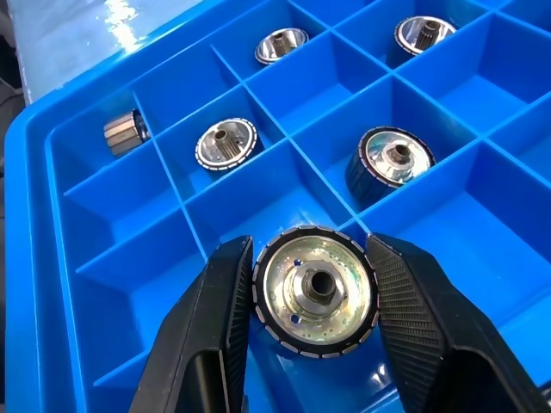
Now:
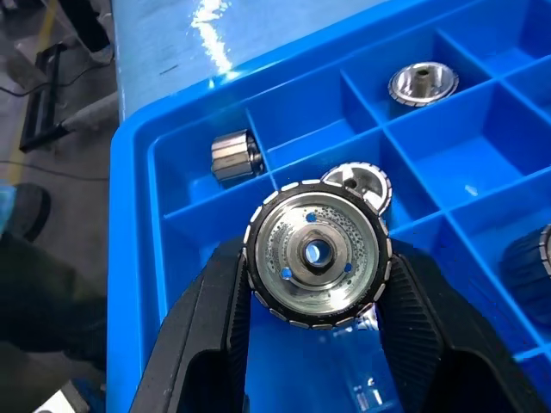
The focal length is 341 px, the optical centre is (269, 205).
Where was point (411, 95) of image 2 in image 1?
[274, 57]
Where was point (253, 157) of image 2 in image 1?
[144, 134]
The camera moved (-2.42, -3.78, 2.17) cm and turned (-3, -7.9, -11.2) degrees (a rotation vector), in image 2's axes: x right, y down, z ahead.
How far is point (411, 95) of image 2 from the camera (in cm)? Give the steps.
In image 1: (274, 57)
Lens distortion: small
Corrected for the turn = (274, 57) rotated by (3, 7.9, 11.2) degrees = (354, 41)
Parallax in x = 354 - 411 = -57 px
Pixels from centre = 354 - 269 = 85 px
Depth = (focal length * move right - pixels from centre * move ahead) / parallax = (341 * (-2.42) - 85 * 2.17) / (-57) = (-825.22 - 184.45) / (-57) = -1009.67 / (-57) = 17.7 cm
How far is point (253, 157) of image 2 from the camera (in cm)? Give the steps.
In image 1: (144, 134)
Lens distortion: small
Corrected for the turn = (144, 134) rotated by (3, 7.9, 11.2) degrees = (211, 100)
Parallax in y = 100 - 157 = -57 px
Pixels from centre = 100 - 205 = -105 px
Depth = (focal length * move down - pixels from centre * move ahead) / parallax = (341 * (-3.78) - (-105) * 2.17) / (-57) = (-1288.98 - (-227.85)) / (-57) = -1061.13 / (-57) = 18.6 cm
